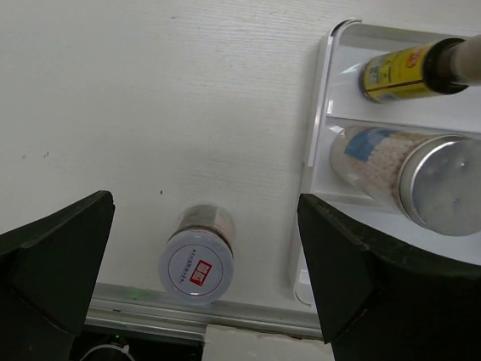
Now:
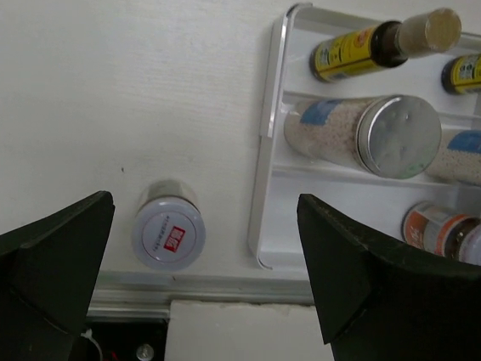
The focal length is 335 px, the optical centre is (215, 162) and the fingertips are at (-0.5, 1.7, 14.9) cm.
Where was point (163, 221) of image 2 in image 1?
[189, 254]
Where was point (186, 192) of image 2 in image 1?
[220, 221]
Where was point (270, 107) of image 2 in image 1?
[312, 134]
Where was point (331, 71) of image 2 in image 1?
[380, 92]
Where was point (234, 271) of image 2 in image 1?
[272, 300]
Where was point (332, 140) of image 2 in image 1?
[375, 180]
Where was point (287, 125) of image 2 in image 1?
[333, 151]
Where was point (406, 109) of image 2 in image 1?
[462, 155]
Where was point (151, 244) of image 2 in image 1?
[177, 275]
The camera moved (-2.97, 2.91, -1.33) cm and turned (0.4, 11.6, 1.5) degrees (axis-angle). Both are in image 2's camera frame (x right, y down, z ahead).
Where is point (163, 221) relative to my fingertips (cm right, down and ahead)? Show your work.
In image 1: (189, 254)
Lens distortion: small
Without the rotation = (189, 254) rotated by (-0.4, -11.6, -1.5) degrees = (121, 262)
Parallax in x = 121 - 163 = -42 px
Pixels from centre = 121 - 215 = -94 px
Depth = (focal length · move right - pixels from centre · move ahead) / parallax = (335 · (-2.97) - (-94) · (-1.33)) / (-42) = (-994.95 - 125.02) / (-42) = -1119.97 / (-42) = 26.7 cm
Right of the camera = (x - centre x) · depth / focal length = (163 - 215) · 26.7 / 335 = -4.1 cm
Down from the camera = (y - centre y) · depth / focal length = (221 - 162) · 26.7 / 335 = 4.7 cm
Offset = (right, down, depth) - fingertips = (-4.1, 4.7, 26.7) - (-0.5, 1.7, 14.9) = (-3.6, 3.0, 11.8) cm
Is that point where the fingertips would close? no
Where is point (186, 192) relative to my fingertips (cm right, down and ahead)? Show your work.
In image 1: (220, 221)
Lens distortion: small
Without the rotation = (220, 221) rotated by (-0.4, -11.6, -1.5) degrees = (153, 225)
Parallax in x = 153 - 186 = -33 px
Pixels from centre = 153 - 215 = -62 px
Depth = (focal length · move right - pixels from centre · move ahead) / parallax = (335 · (-2.97) - (-62) · (-1.33)) / (-33) = (-994.95 - 82.46) / (-33) = -1077.41 / (-33) = 32.6 cm
Right of the camera = (x - centre x) · depth / focal length = (186 - 215) · 32.6 / 335 = -2.8 cm
Down from the camera = (y - centre y) · depth / focal length = (192 - 162) · 32.6 / 335 = 2.9 cm
Offset = (right, down, depth) - fingertips = (-2.8, 2.9, 32.6) - (-0.5, 1.7, 14.9) = (-2.3, 1.2, 17.7) cm
Is that point where the fingertips would close? no
